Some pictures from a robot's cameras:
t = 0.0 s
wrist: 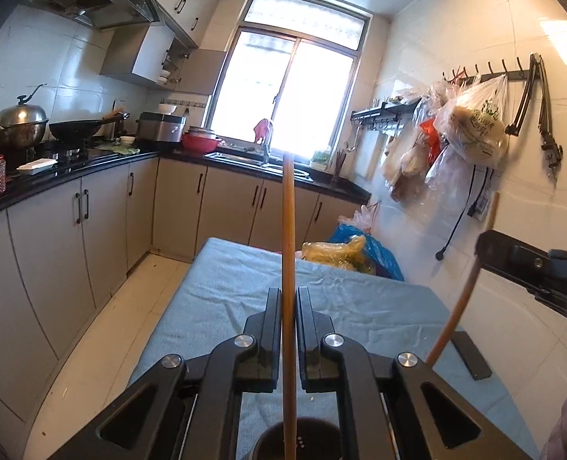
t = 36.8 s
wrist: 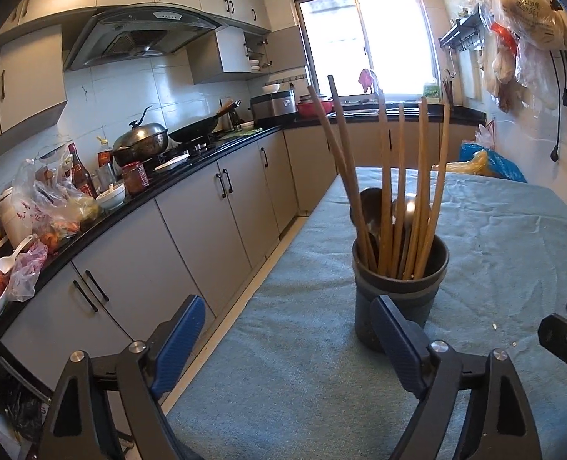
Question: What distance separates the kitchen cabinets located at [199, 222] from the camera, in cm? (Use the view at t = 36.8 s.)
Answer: 100 centimetres.

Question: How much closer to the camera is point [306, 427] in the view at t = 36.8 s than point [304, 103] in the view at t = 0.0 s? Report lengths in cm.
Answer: 173 centimetres.

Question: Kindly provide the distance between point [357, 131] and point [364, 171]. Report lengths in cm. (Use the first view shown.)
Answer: 44 centimetres.

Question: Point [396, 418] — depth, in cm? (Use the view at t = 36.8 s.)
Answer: 13 centimetres.

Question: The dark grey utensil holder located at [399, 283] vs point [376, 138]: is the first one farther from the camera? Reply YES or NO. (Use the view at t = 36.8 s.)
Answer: NO.

